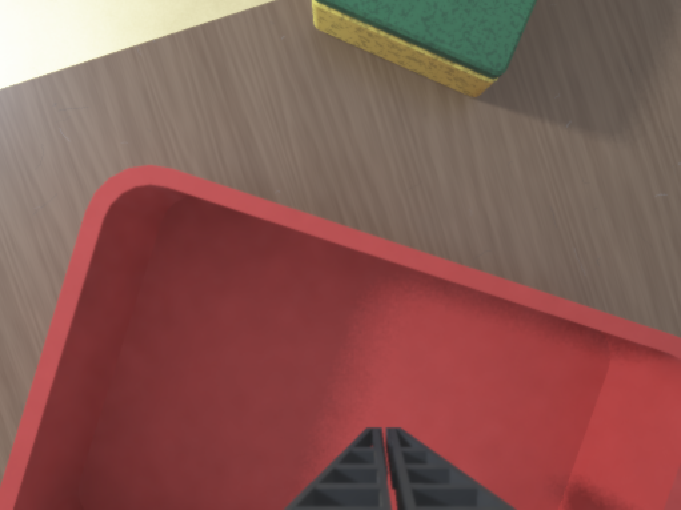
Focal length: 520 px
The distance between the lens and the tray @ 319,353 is 7.2 in.
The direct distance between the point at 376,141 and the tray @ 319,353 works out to 3.0 in.
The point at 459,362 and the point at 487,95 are 3.7 in apart.
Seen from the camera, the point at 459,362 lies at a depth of 7.2 in.
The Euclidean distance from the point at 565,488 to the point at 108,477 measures 6.4 in.
